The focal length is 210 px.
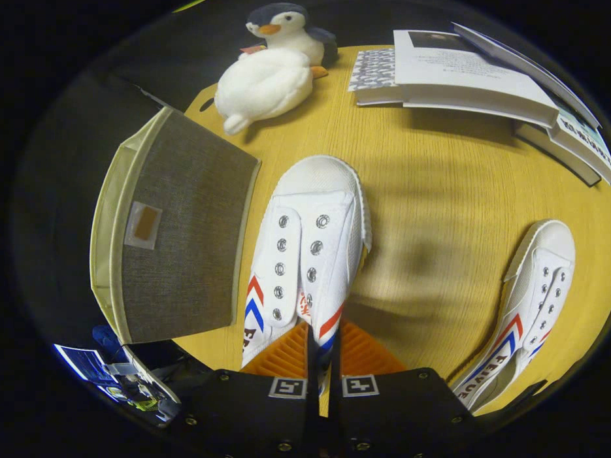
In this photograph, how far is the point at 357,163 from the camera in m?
0.20

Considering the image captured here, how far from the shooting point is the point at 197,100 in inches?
18.16

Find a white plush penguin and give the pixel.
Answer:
(272,72)

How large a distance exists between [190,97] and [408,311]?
103.6 centimetres

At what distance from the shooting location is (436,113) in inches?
6.71

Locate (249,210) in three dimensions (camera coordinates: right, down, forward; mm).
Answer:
(-70, -28, 263)

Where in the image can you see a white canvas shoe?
(308, 242)

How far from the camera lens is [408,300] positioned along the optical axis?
16.2 cm

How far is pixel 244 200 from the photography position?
0.851 feet

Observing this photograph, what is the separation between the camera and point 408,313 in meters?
0.16

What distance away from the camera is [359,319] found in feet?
0.59

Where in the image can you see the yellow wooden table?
(442, 189)

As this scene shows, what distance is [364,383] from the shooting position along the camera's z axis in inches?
2.35

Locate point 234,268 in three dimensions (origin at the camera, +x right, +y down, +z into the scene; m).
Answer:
(-0.089, 0.056, 0.254)

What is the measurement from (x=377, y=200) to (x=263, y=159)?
0.16m

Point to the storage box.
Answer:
(180,229)
